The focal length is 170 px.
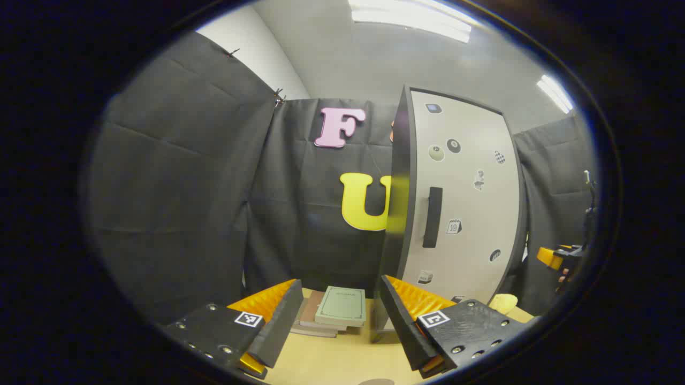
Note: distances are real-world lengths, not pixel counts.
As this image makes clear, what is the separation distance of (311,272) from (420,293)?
875mm

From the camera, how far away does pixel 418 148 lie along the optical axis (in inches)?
13.75

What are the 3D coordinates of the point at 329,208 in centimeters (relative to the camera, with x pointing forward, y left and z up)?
(89.4, 5.9, -7.9)

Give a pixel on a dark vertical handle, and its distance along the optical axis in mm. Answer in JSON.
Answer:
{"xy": [432, 216], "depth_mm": 313}

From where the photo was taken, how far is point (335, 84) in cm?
212.2

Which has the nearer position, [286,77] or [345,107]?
[345,107]

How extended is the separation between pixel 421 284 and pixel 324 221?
0.63 meters

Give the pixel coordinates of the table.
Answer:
(342, 358)

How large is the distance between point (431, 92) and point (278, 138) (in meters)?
0.92

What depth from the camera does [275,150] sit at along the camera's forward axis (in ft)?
3.15

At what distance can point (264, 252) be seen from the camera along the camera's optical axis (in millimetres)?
835

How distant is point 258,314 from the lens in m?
0.07

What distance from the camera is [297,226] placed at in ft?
2.93

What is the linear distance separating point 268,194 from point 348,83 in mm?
2290

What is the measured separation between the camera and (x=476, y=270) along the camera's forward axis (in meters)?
0.30

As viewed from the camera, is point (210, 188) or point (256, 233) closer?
point (210, 188)

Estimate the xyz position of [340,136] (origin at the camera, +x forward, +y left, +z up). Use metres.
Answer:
(0.997, 0.003, 0.413)

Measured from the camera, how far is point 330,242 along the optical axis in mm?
860

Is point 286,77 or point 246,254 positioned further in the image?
point 286,77
